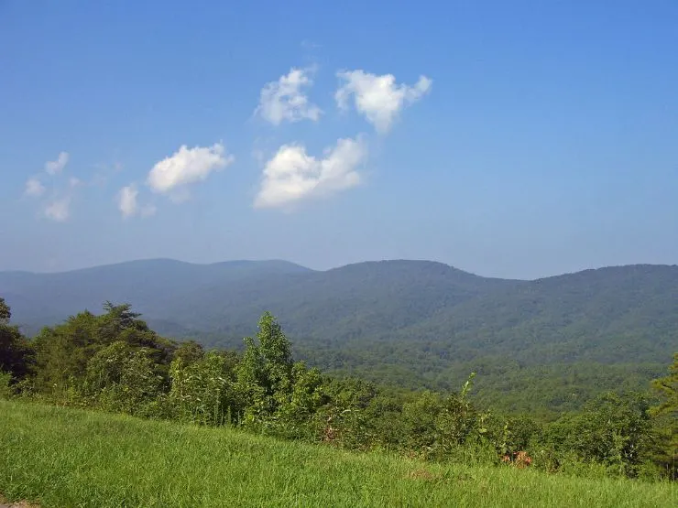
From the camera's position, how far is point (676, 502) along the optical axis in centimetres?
512

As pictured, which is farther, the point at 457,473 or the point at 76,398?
the point at 76,398

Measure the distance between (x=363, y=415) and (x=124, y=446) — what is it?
12.8ft

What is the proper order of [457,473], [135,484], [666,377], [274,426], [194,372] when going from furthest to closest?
[666,377]
[194,372]
[274,426]
[457,473]
[135,484]

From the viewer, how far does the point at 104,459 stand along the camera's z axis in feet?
18.7

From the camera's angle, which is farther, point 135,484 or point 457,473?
point 457,473

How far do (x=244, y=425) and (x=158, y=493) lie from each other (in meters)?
3.73

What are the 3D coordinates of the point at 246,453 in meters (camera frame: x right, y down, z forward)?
(-1.05, 2.27, 6.23)

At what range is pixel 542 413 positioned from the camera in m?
79.4

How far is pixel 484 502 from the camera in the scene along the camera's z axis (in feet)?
15.7

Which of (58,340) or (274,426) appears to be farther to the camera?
(58,340)

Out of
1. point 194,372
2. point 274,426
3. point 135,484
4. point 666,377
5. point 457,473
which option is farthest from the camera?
point 666,377

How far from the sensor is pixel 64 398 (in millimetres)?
10891

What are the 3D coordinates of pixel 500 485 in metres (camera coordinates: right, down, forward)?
(1.58, 2.27, 5.37)

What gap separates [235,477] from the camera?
5.25 metres

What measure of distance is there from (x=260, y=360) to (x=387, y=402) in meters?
46.3

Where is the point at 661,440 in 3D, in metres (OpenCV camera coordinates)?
(17.74, 10.26, 30.16)

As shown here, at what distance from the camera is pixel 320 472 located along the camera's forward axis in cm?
556

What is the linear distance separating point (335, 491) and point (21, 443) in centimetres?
374

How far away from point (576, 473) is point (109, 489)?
17.5 feet

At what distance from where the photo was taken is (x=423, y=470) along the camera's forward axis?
19.1ft

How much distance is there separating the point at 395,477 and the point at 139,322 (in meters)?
46.0

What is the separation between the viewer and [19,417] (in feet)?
25.5
